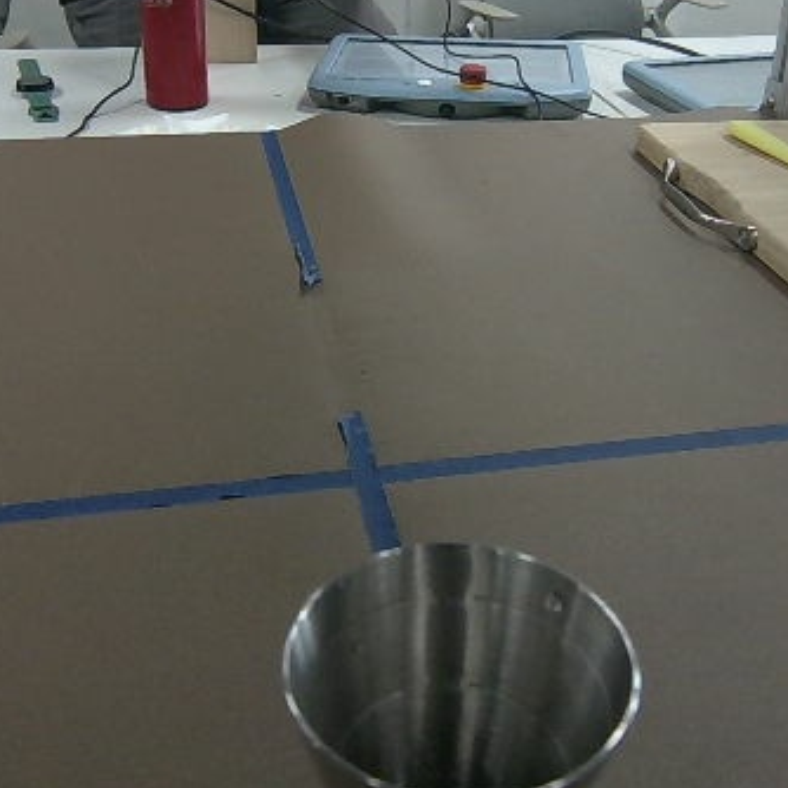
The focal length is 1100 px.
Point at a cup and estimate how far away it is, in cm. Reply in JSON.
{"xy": [461, 683], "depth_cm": 17.3}
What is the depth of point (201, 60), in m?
1.120
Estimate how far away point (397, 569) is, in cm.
16.8
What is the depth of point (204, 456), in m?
0.392
